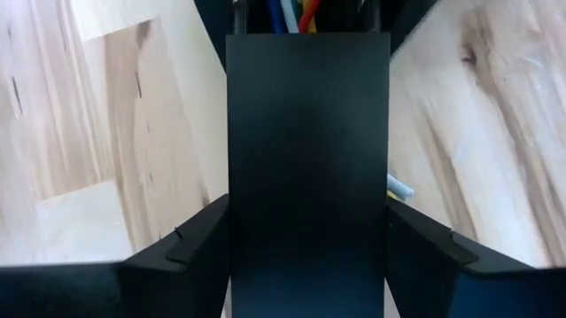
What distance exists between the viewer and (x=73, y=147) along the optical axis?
13.9 cm

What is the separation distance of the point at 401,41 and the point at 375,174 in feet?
0.178

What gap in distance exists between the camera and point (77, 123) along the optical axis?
14.0 centimetres

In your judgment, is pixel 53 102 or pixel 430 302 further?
pixel 53 102

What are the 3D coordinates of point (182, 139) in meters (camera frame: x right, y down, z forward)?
(-0.048, -0.009, 0.136)

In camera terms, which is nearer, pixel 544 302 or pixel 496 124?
pixel 544 302

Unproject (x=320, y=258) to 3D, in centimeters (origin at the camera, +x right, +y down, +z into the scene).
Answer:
(1.1, 3.1, 8.9)

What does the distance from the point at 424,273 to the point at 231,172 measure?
2.35 inches

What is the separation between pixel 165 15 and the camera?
0.456ft

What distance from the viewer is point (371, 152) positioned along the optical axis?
0.288 ft

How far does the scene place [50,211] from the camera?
0.139 meters

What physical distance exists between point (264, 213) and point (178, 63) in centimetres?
9.2

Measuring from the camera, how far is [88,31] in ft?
0.464

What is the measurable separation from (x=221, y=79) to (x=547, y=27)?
0.487 ft

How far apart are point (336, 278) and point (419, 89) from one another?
0.091 meters

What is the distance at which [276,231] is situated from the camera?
3.48 inches

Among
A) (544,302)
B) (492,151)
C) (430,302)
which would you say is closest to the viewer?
(544,302)

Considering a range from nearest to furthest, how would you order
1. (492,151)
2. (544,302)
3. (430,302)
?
1. (544,302)
2. (430,302)
3. (492,151)

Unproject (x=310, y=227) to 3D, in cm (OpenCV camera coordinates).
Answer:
(0.8, 2.1, 8.8)

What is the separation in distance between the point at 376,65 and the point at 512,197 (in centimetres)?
9.3

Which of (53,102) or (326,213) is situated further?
(53,102)

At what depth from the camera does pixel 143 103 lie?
13.8cm

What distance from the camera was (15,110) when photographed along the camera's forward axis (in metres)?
0.142
